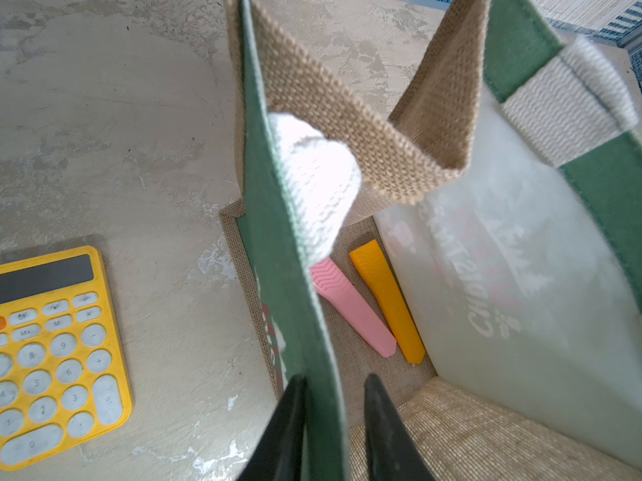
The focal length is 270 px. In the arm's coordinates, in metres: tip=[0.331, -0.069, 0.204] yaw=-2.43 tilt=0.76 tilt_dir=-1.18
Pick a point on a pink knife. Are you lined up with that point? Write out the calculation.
Pink knife: at (332, 283)
Where the gripper would land, going straight down: (282, 333)
Gap right in the picture ≈ 0.045 m
Gap up in the picture ≈ 0.047 m
Picture right, in the arm's axes = (cos(yaw), sin(yaw)) = (cos(-2.43), sin(-2.43)) = (-0.757, -0.653)
Picture up, in the arm's axes = (-sin(yaw), cos(yaw)) = (0.653, -0.757)
Move = gap right × picture right + gap up × picture up = 0.045 × (-0.757, -0.653) + 0.047 × (0.653, -0.757) = (-0.003, -0.065) m
Goal = tip + move = (0.331, -0.069) + (-0.003, -0.065) = (0.328, -0.134) m
Distance to move = √((-0.003)² + (-0.065)²) = 0.065 m
Lined up (within 0.02 m)? 0.065 ≥ 0.02, so no
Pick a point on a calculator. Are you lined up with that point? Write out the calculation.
Calculator: at (43, 339)
Where the gripper would land, going straight down: (282, 333)
Gap right in the picture ≈ -0.182 m
Gap up in the picture ≈ 0.001 m
Picture right, in the arm's axes = (cos(yaw), sin(yaw)) = (cos(-2.43), sin(-2.43)) = (-0.757, -0.653)
Picture up, in the arm's axes = (-sin(yaw), cos(yaw)) = (0.653, -0.757)
Move = gap right × picture right + gap up × picture up = -0.182 × (-0.757, -0.653) + 0.001 × (0.653, -0.757) = (0.138, 0.118) m
Goal = tip + move = (0.331, -0.069) + (0.138, 0.118) = (0.469, 0.049) m
Distance to move = √(0.138² + 0.118²) = 0.182 m
Lined up (within 0.02 m)? 0.182 ≥ 0.02, so no
